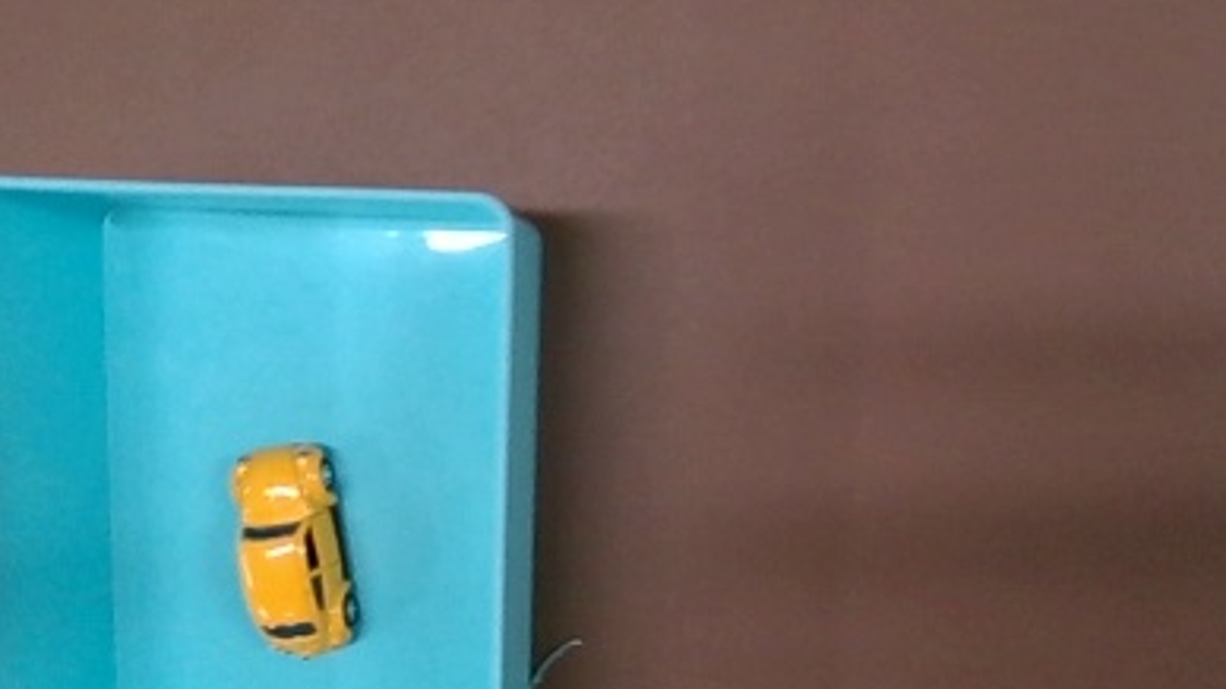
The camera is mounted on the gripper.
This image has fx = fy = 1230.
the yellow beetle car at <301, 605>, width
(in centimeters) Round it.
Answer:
5 centimeters.
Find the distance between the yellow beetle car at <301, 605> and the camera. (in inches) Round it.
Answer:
24 inches.
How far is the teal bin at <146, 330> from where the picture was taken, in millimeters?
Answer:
621 millimeters.
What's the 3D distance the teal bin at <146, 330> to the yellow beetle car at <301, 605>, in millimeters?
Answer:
163 millimeters.
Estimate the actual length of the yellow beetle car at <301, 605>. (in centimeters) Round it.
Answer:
11 centimeters.
